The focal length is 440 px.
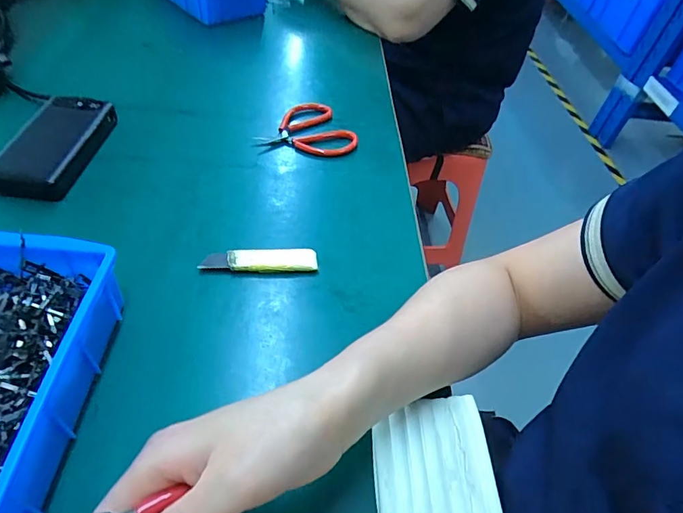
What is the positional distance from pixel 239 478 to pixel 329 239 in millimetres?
284

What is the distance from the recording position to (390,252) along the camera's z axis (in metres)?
0.447

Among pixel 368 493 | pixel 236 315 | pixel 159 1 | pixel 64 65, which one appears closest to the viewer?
pixel 368 493

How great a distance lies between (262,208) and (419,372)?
0.261 metres

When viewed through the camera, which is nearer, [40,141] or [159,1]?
[40,141]

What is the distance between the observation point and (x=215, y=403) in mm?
327

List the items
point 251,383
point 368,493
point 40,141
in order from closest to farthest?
point 368,493 → point 251,383 → point 40,141

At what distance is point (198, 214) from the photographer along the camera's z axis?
1.519 ft

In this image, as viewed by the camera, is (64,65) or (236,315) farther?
(64,65)

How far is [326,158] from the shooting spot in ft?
1.796

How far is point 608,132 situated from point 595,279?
2061mm

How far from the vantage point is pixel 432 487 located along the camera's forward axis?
29.3 cm

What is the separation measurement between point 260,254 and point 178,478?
0.241 m

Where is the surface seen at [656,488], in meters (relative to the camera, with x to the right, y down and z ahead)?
(0.137, 0.100, 0.193)

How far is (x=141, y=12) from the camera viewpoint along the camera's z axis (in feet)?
2.647

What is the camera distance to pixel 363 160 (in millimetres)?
551

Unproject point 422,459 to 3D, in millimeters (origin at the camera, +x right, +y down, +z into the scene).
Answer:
(56, 140, 305)

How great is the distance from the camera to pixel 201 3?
761 millimetres

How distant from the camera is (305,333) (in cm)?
37.3

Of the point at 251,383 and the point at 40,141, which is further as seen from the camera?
the point at 40,141

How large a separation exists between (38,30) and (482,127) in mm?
907

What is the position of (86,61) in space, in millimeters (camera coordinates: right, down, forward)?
(-388, -297, 676)

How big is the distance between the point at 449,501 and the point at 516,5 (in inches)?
33.45
